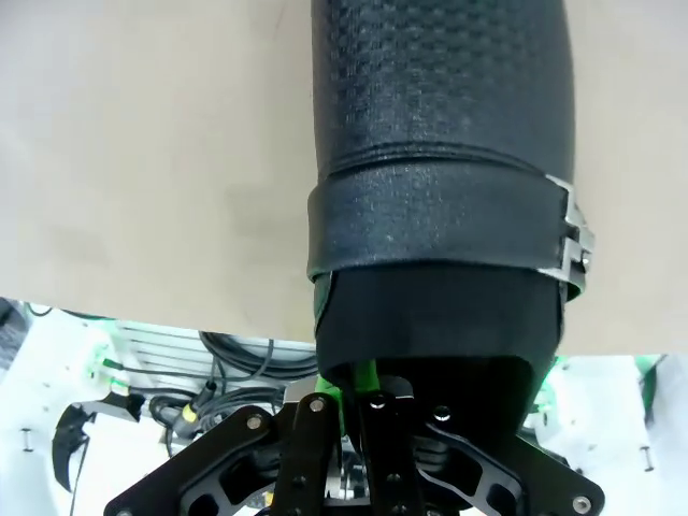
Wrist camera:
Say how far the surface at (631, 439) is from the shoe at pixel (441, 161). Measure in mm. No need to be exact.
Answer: 469
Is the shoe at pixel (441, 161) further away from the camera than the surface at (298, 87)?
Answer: No
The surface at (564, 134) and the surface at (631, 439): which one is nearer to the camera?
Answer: surface at (564, 134)
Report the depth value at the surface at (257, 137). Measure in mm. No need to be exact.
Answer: 163
